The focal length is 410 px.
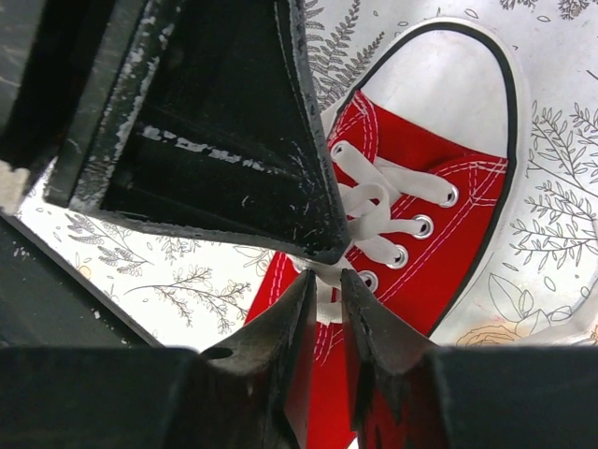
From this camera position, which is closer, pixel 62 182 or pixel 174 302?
pixel 62 182

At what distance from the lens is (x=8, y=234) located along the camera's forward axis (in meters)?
0.298

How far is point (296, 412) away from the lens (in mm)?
83

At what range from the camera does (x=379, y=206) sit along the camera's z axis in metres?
0.161

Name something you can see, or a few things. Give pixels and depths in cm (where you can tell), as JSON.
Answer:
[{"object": "white lace", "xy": [330, 277]}, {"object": "shoe", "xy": [434, 224], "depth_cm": 16.0}]

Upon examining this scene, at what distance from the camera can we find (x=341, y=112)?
0.589ft

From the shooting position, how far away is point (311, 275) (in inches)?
5.45

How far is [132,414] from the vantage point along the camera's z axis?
32 millimetres

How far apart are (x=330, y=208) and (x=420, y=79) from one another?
2.84 inches

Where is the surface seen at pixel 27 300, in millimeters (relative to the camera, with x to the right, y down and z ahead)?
(-186, 53, 290)

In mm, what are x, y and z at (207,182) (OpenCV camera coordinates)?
(-23, -11, 107)

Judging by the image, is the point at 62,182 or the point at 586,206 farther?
the point at 586,206

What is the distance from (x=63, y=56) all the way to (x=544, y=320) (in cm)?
20.4

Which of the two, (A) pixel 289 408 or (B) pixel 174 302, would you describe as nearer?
(A) pixel 289 408

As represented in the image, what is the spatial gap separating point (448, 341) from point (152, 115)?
0.560 ft

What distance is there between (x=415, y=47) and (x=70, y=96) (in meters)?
0.128

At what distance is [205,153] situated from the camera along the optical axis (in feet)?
0.320

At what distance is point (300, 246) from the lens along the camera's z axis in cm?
12.8
